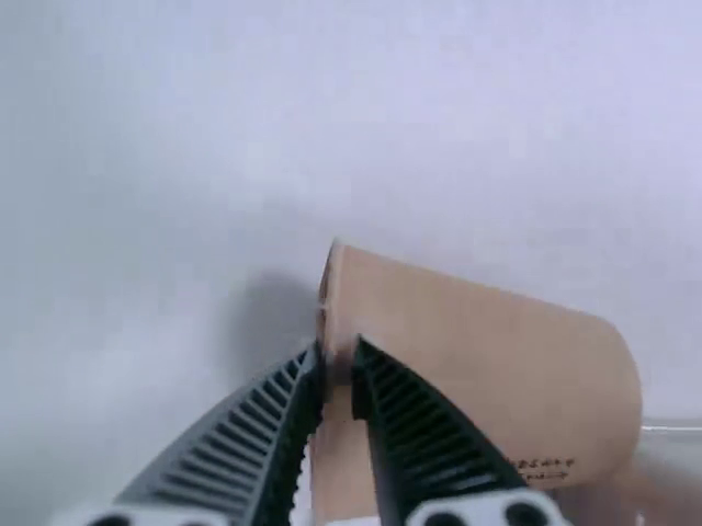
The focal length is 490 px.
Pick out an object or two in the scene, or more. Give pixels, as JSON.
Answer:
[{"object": "paper cup", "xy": [484, 373]}]

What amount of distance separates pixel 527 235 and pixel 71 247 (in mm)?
159

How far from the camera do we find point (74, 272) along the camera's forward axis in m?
0.168

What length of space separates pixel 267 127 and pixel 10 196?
8.9 cm

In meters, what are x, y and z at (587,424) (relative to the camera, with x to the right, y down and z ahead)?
(0.074, 0.050, 0.157)

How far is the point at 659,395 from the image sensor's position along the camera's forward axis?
0.183 metres

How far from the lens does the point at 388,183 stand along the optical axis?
0.178 metres

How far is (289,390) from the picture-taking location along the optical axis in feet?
0.364

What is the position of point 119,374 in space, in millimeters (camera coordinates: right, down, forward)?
(-78, 37, 167)

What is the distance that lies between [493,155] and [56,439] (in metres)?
0.180

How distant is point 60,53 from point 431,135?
0.133 meters

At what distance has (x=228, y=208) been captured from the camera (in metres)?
0.173

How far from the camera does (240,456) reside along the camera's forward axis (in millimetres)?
89

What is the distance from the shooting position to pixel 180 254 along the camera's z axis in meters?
0.171

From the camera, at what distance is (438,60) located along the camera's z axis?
0.183 m
